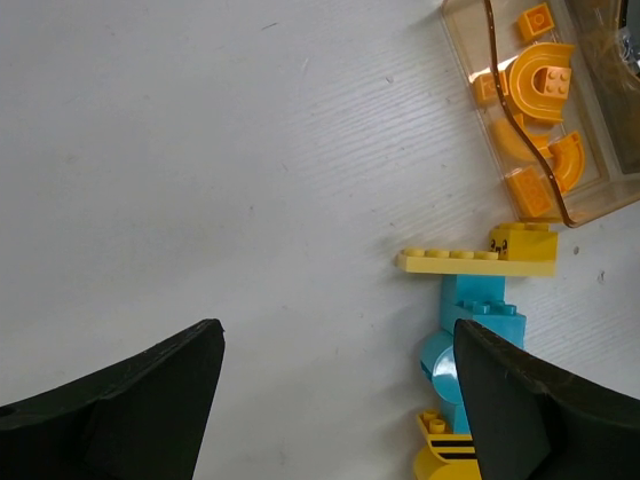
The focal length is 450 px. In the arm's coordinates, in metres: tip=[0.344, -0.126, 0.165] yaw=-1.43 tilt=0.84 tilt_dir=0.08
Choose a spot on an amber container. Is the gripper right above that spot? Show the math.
Amber container: at (635, 136)
Where the gripper would land: (328, 291)
Error right in the image ≈ 0.194 m
Error up in the image ≈ 0.099 m
Image right, in the arm's axes = (cos(yaw), sin(yaw)) = (cos(-1.43), sin(-1.43)) = (0.140, -0.990)
Image up, in the arm's axes = (-sin(yaw), cos(yaw)) = (0.990, 0.140)
Move = error right · image right + error up · image up = 0.194 · (0.140, -0.990) + 0.099 · (0.990, 0.140) = (0.125, -0.178) m
New position = tip + move = (0.344, -0.126) + (0.125, -0.178) = (0.469, -0.304) m
Distance to move = √(0.125² + (-0.178)²) = 0.218 m
Lined up (within 0.02 m)? 0.218 ≥ 0.02, so no
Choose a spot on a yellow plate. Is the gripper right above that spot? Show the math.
Yellow plate: at (475, 260)
Where the gripper would land: (328, 291)
Error right in the image ≈ 0.090 m
Error up in the image ≈ 0.021 m
Image right, in the arm's axes = (cos(yaw), sin(yaw)) = (cos(-1.43), sin(-1.43)) = (0.140, -0.990)
Image up, in the arm's axes = (-sin(yaw), cos(yaw)) = (0.990, 0.140)
Move = error right · image right + error up · image up = 0.090 · (0.140, -0.990) + 0.021 · (0.990, 0.140) = (0.033, -0.086) m
New position = tip + move = (0.344, -0.126) + (0.033, -0.086) = (0.377, -0.212) m
Distance to move = √(0.033² + (-0.086)²) = 0.092 m
Lined up (within 0.02 m)? 0.092 ≥ 0.02, so no
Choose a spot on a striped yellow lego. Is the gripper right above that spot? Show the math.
Striped yellow lego: at (447, 457)
Where the gripper would land: (328, 291)
Error right in the image ≈ 0.071 m
Error up in the image ≈ -0.098 m
Image right, in the arm's axes = (cos(yaw), sin(yaw)) = (cos(-1.43), sin(-1.43)) = (0.140, -0.990)
Image up, in the arm's axes = (-sin(yaw), cos(yaw)) = (0.990, 0.140)
Move = error right · image right + error up · image up = 0.071 · (0.140, -0.990) + (-0.098) · (0.990, 0.140) = (-0.087, -0.084) m
New position = tip + move = (0.344, -0.126) + (-0.087, -0.084) = (0.257, -0.210) m
Distance to move = √((-0.087)² + (-0.084)²) = 0.121 m
Lined up (within 0.02 m)? 0.121 ≥ 0.02, so no
